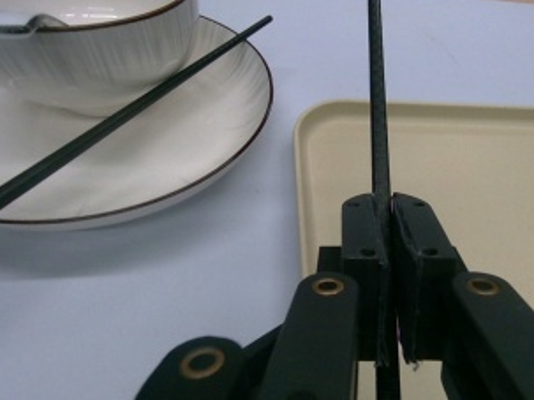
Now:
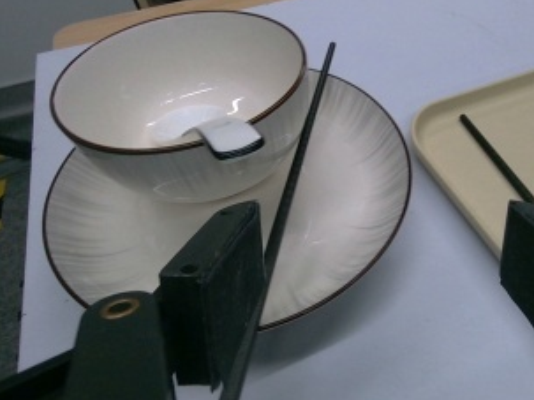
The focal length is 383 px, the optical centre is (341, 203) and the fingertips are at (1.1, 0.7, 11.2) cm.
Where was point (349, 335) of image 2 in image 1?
[113, 274]
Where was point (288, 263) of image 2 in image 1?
[98, 188]
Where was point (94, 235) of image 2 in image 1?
out of view
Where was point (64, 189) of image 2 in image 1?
out of view
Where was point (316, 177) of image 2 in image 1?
[188, 128]
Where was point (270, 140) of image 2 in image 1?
[103, 60]
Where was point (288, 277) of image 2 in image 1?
[89, 200]
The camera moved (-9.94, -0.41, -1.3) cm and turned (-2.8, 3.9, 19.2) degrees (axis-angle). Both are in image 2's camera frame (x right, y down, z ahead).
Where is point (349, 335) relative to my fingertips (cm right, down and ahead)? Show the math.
Match in image 1: (113, 274)
Lens distortion: small
Without the rotation = (113, 274) rotated by (2.8, -3.9, -19.2) degrees = (115, 335)
Shift in x = 115 - 349 = -234 px
Pixels from centre = 115 - 341 = -226 px
Depth = (focal length * move right - pixels from centre * move ahead) / shift = (383 * (-9.94) - (-226) * (-1.3)) / (-234) = (-3807.02 - 293.8) / (-234) = -4100.82 / (-234) = 17.5 cm
Right of the camera = (x - centre x) * depth / focal length = (349 - 341) * 17.5 / 383 = 0.4 cm
Down from the camera = (y - centre y) * depth / focal length = (335 - 203) * 17.5 / 383 = 6.0 cm
From the fingertips = (right, down, depth) - fingertips = (0.4, 6.0, 17.5) - (1.1, 0.7, 11.2) = (-0.7, 5.3, 6.3) cm
Is that point where the fingertips would close? no
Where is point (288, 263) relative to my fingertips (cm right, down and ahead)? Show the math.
Match in image 1: (98, 188)
Lens distortion: small
Without the rotation = (98, 188) rotated by (2.8, -3.9, -19.2) degrees = (67, 257)
Shift in x = 67 - 288 = -221 px
Pixels from centre = 67 - 341 = -274 px
Depth = (focal length * move right - pixels from centre * move ahead) / shift = (383 * (-9.94) - (-274) * (-1.3)) / (-221) = (-3807.02 - 356.2) / (-221) = -4163.22 / (-221) = 18.8 cm
Right of the camera = (x - centre x) * depth / focal length = (288 - 341) * 18.8 / 383 = -2.6 cm
Down from the camera = (y - centre y) * depth / focal length = (263 - 203) * 18.8 / 383 = 2.9 cm
From the fingertips = (right, down, depth) - fingertips = (-2.6, 2.9, 18.8) - (1.1, 0.7, 11.2) = (-3.7, 2.2, 7.6) cm
Is that point where the fingertips would close? no
